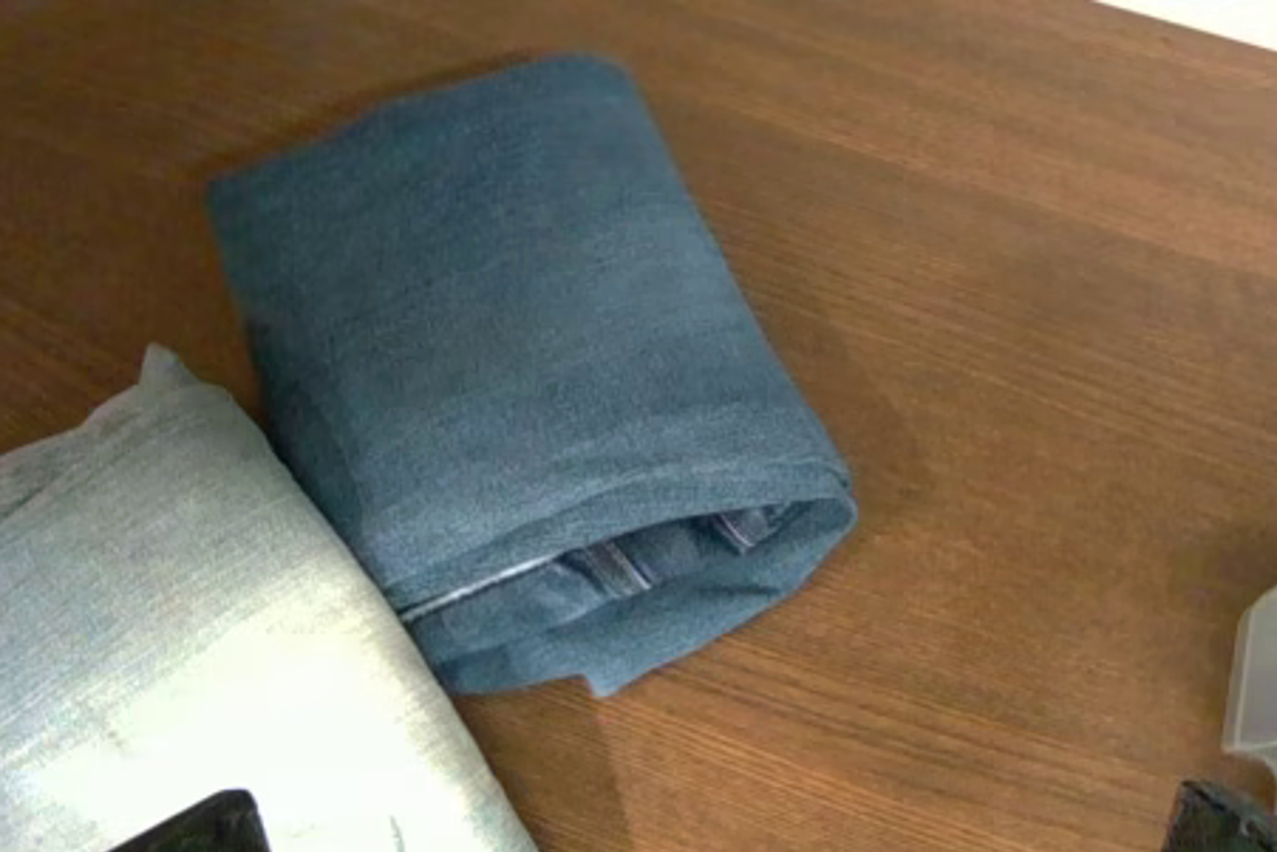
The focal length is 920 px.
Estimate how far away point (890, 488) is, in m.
0.380
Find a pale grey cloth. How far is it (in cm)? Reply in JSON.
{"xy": [140, 652], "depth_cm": 28.8}
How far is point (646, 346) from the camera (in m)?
0.334
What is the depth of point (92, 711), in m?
0.284
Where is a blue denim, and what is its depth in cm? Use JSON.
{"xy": [556, 448], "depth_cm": 31.4}
